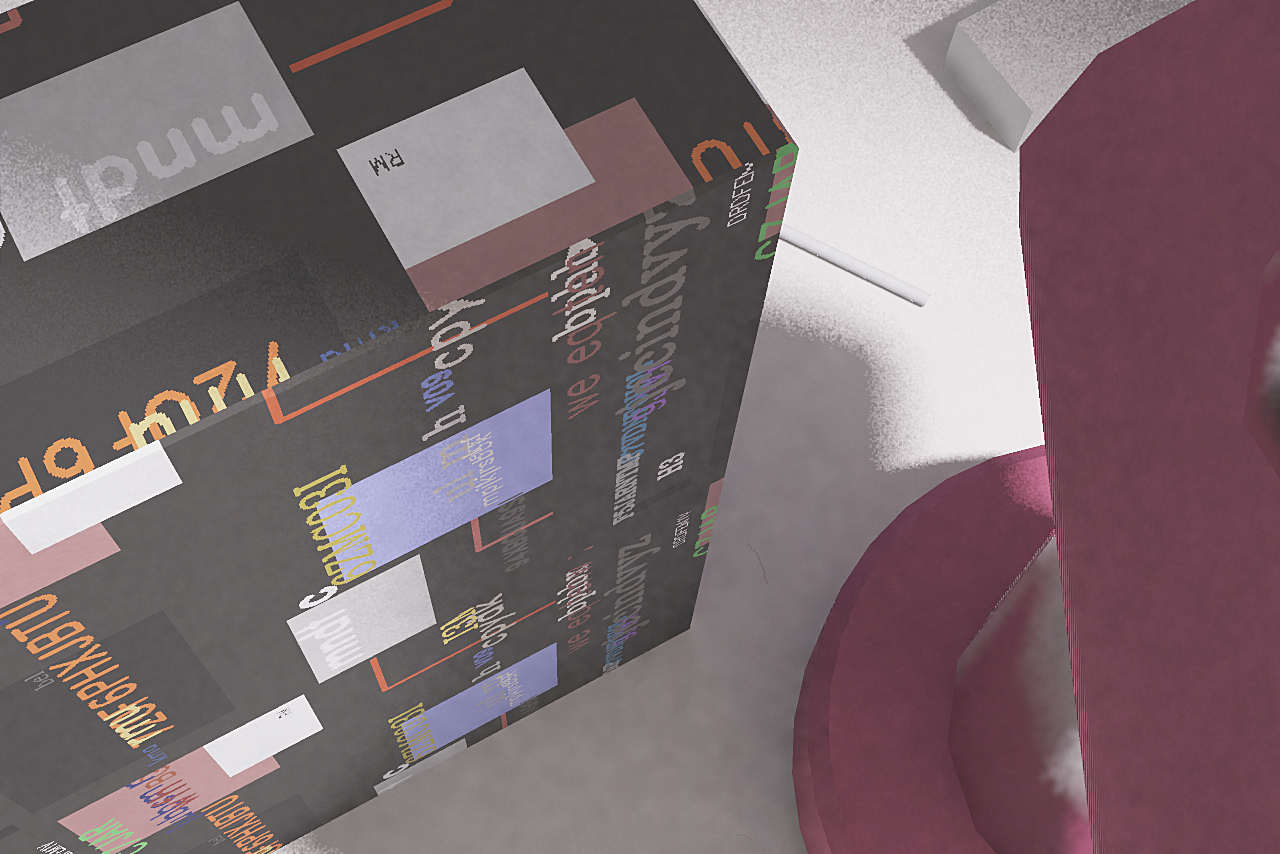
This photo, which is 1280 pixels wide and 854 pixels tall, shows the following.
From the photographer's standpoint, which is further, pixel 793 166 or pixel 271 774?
pixel 271 774

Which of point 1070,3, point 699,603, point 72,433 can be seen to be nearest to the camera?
point 72,433

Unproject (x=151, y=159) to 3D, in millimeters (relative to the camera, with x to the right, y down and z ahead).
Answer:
(-59, -32, 207)

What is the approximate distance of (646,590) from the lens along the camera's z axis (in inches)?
13.93

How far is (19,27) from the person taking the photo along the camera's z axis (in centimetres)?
21.3

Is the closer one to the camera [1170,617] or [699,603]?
[1170,617]

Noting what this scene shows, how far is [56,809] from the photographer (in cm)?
28.0

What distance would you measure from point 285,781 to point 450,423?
5.35 inches

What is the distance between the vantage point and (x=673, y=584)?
0.361 metres

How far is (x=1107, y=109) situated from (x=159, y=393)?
0.129m

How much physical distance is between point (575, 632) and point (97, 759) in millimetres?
111

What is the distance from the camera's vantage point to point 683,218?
21.2 cm

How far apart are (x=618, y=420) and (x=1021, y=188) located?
0.071m

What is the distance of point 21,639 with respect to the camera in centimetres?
21.7

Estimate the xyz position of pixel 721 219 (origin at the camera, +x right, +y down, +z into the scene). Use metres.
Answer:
(0.010, -0.026, 0.218)

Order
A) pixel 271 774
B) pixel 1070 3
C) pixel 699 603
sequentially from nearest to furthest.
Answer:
1. pixel 271 774
2. pixel 699 603
3. pixel 1070 3

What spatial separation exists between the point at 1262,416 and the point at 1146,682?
0.117 feet

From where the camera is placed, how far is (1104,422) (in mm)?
224

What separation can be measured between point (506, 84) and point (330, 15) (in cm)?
2.5

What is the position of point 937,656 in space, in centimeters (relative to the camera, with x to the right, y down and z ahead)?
(6.4, 4.9, 36.8)

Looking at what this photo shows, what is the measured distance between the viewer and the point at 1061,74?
447 mm

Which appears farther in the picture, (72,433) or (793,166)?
(793,166)

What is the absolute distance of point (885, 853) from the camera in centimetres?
35.1
